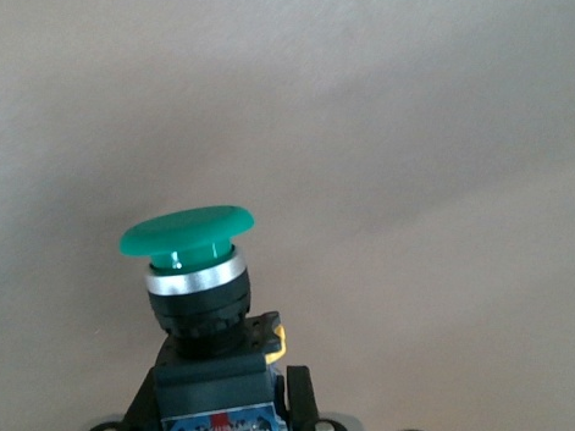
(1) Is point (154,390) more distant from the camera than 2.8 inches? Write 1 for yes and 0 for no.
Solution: 1
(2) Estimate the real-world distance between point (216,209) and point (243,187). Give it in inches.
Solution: 3.9
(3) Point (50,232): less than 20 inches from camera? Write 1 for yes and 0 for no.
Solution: 1
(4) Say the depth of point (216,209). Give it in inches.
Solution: 6.0
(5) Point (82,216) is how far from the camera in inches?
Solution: 9.7
